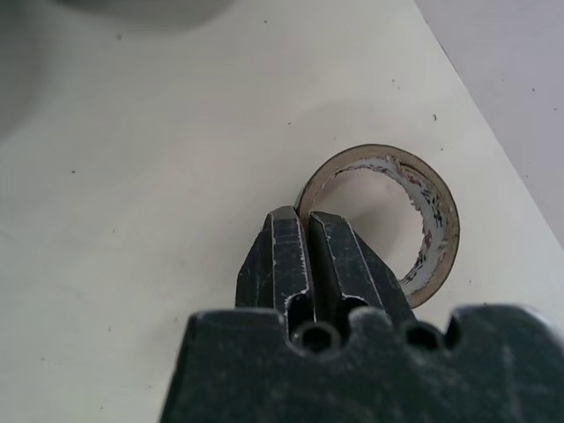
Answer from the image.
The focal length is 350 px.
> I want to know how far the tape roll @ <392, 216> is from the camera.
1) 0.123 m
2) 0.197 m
1) 0.123 m
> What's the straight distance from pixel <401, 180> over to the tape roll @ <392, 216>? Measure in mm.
14 mm
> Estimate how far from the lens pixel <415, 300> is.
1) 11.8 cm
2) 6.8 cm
1) 11.8 cm
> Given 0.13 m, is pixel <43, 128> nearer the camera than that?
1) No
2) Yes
2) Yes
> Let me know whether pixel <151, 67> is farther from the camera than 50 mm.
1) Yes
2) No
1) Yes
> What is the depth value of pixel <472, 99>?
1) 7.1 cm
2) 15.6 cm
2) 15.6 cm
